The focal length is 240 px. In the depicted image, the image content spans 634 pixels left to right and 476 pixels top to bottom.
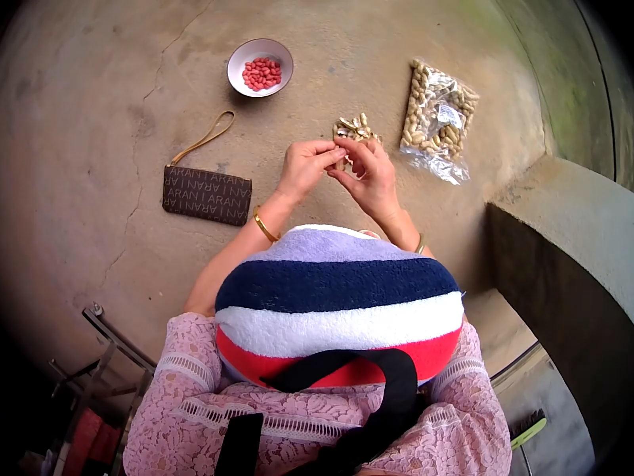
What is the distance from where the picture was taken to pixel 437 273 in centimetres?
19.3

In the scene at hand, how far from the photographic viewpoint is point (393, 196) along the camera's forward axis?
0.328 meters

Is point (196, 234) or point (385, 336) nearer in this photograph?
point (385, 336)

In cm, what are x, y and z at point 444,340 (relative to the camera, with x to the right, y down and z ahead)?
(10.7, 8.3, 16.9)

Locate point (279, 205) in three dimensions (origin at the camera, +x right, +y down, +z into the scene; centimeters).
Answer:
(-4.8, -4.3, 31.5)

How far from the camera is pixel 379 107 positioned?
437 mm

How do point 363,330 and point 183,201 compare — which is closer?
point 363,330

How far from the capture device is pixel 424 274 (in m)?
0.191

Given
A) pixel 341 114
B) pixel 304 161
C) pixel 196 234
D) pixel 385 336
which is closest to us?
pixel 385 336

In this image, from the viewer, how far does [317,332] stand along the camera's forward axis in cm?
16.3

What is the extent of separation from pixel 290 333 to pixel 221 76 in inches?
18.36

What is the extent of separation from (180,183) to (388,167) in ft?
1.302

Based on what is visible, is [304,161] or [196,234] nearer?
[304,161]

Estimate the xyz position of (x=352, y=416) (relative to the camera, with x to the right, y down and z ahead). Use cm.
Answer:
(3.6, 16.1, 17.6)

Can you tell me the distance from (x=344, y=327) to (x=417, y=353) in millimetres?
64

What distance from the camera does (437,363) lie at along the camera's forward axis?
17.3 cm

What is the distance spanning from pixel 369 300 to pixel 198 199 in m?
0.424

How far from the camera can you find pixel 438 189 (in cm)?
53.1

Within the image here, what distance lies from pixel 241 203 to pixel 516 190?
2.318 ft

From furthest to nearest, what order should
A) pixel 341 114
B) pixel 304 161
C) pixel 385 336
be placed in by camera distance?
pixel 341 114 → pixel 304 161 → pixel 385 336

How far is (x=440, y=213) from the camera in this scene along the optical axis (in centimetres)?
55.8

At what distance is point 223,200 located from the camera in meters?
0.473

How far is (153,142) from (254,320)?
0.473m
